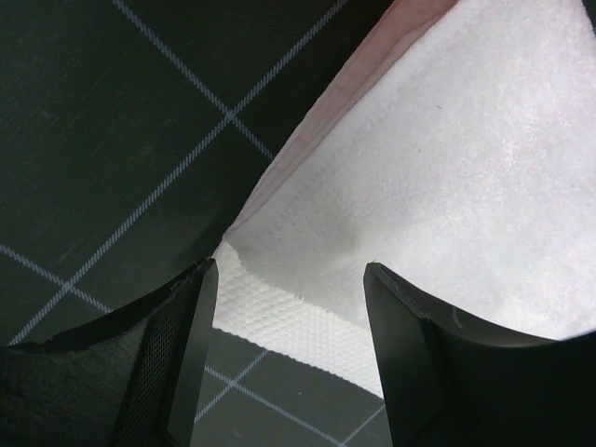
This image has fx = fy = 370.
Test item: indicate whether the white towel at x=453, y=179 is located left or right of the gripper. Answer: To bring the tool in line with the white towel at x=453, y=179, nudge it right.
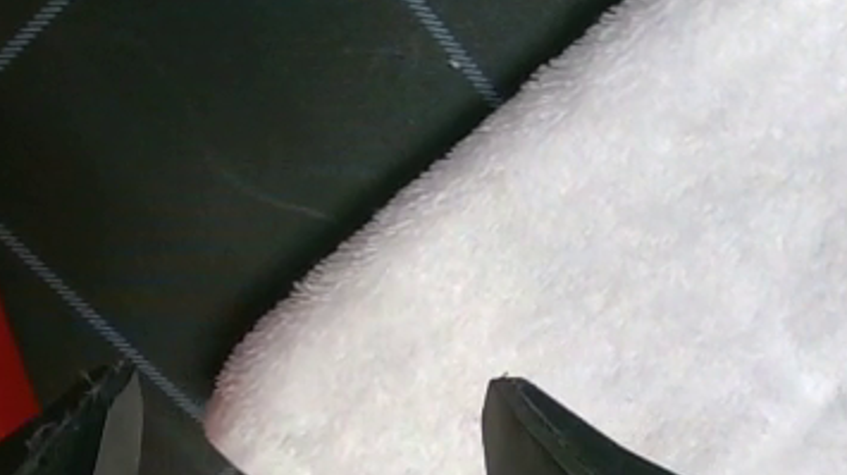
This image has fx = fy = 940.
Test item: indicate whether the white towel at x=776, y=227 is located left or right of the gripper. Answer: To bring the tool in line with the white towel at x=776, y=227, nudge it right.
